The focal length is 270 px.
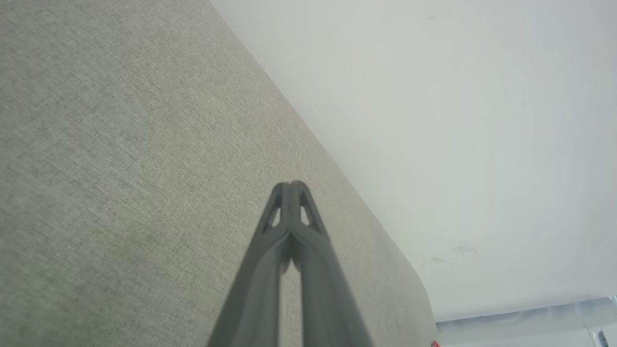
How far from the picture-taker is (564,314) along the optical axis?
103.0 centimetres

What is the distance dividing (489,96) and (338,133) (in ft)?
1.076

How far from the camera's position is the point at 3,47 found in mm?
135

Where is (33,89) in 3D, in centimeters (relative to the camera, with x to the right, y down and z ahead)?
(-15.1, -4.6, 14.0)

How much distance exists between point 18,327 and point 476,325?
1487 millimetres

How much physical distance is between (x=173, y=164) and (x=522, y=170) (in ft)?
2.605

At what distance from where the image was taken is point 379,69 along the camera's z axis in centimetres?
56.0

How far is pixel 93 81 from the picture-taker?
0.559 feet

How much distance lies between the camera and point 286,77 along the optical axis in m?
0.590

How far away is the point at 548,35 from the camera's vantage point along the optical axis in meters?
0.490

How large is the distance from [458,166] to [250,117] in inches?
23.02

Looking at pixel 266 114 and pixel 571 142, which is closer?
pixel 266 114

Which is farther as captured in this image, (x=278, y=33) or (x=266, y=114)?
(x=278, y=33)

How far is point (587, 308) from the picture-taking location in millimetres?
987

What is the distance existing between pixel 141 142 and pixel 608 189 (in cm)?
103.0

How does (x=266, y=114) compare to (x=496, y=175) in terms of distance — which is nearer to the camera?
(x=266, y=114)

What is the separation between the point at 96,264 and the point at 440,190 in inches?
30.16

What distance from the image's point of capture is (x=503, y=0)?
1.524 ft

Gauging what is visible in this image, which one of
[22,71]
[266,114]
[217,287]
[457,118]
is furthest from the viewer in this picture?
[457,118]

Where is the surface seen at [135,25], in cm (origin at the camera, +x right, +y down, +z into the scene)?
(-14.4, -12.3, 21.9)

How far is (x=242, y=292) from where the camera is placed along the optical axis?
62 millimetres

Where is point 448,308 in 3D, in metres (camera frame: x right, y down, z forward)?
(0.581, 0.561, 1.134)

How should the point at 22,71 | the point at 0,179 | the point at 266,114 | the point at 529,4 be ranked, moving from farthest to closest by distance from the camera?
the point at 529,4 → the point at 266,114 → the point at 22,71 → the point at 0,179
